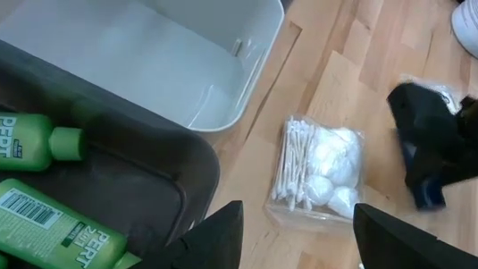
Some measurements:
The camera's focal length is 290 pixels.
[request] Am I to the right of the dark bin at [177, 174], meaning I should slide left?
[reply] Yes.
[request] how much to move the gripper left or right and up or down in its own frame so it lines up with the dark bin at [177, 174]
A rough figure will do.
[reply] 8 cm left, 3 cm down.
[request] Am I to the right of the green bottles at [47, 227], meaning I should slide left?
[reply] Yes.
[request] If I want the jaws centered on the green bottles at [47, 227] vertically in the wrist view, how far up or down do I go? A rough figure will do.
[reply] 4 cm down.
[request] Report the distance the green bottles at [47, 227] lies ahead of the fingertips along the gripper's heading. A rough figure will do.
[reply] 5 cm.
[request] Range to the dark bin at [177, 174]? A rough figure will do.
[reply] 22 cm.
